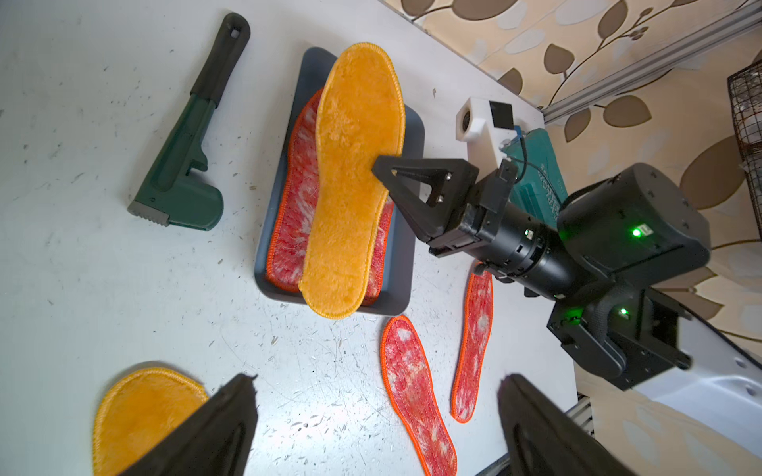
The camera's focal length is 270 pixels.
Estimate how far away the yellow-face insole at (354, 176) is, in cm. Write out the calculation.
Real size ≈ 22.8 cm
Opposite edges: (339, 318), (369, 43)
Apparent size = √((369 - 339)² + (318 - 43)²) = 277 px
Distance = focal length · real size / apparent size = 270 · 22.8 / 277 = 22.2 cm
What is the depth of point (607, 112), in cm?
69.0
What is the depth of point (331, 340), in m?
0.310
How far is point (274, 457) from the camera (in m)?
0.261
